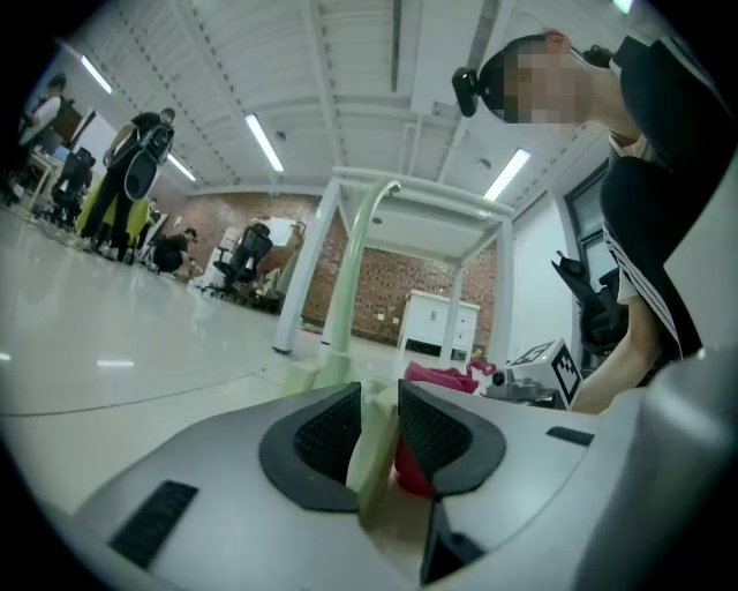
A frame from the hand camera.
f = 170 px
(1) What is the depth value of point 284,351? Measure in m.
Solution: 0.52
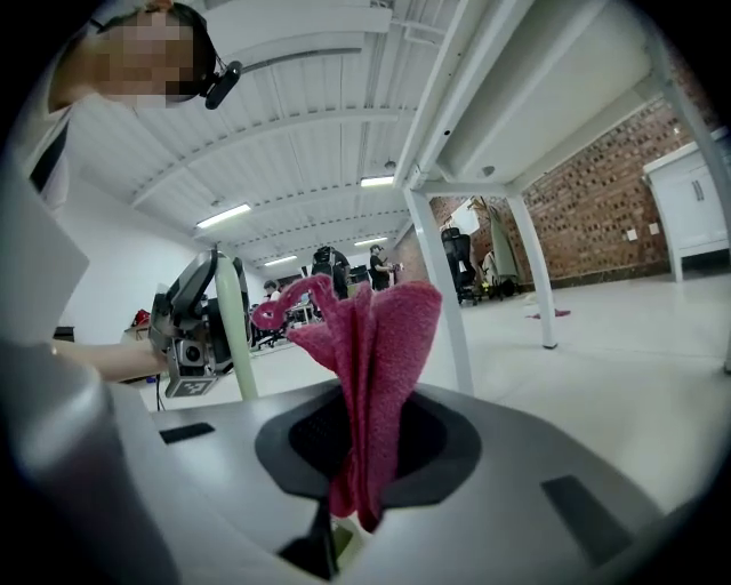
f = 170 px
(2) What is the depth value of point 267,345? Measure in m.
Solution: 2.98
